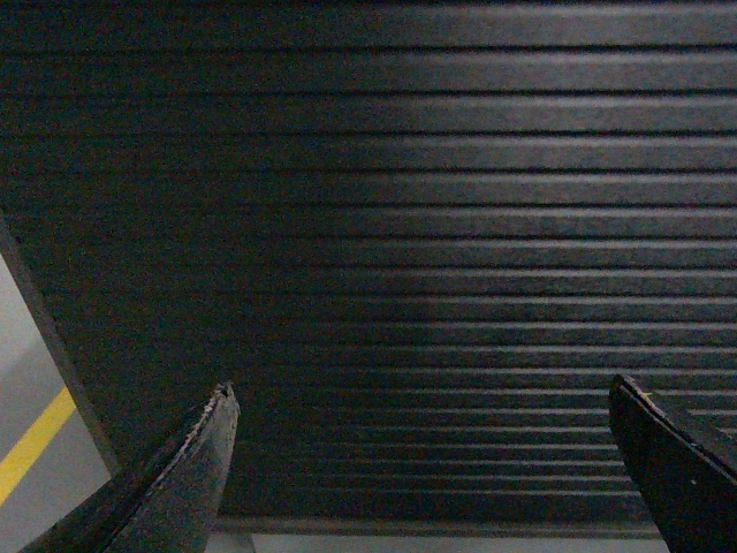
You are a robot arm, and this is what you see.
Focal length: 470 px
Query: What is the direct line distance between the surface at <425, 461> and the surface at <522, 135>? I need it in millimetres. A rough figure will do. Answer in JSON.
Result: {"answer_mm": 285}
Query: What distance separates the surface at <491, 468> from the camera? I need it in millimetres. A rough figure will do. Answer in JSON.
Result: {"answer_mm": 417}
Query: Check if the surface at <182, 508> is closer to camera than the surface at <176, 402>. Answer in JSON.
Result: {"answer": true}
Query: Can you estimate how far the surface at <89, 349> is from the surface at <182, 508>? I need it in millimetres. A rough figure will do. Answer in JSON.
Result: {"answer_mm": 356}
Query: How far is the surface at <464, 335> away from the surface at <491, 468>? I need it in millimetres. A rough figure will do. Answer in JSON.
Result: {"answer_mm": 150}
Query: Find the depth of the surface at <425, 461>. I need it in millimetres. A rough figure will do. Answer in JSON.
Result: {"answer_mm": 414}
